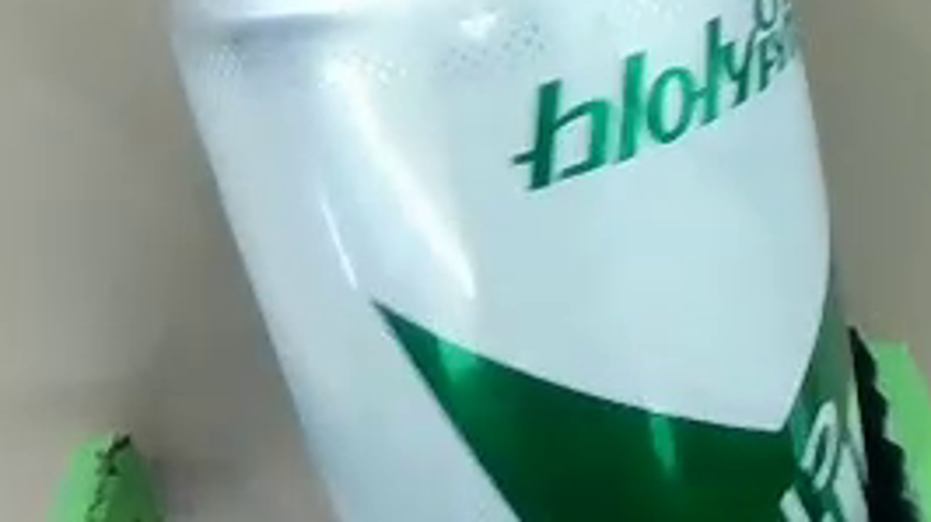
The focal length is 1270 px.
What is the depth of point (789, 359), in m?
0.098
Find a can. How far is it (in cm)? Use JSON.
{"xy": [491, 68], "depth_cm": 8.6}
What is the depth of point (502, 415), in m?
0.092
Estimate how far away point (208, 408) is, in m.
0.149
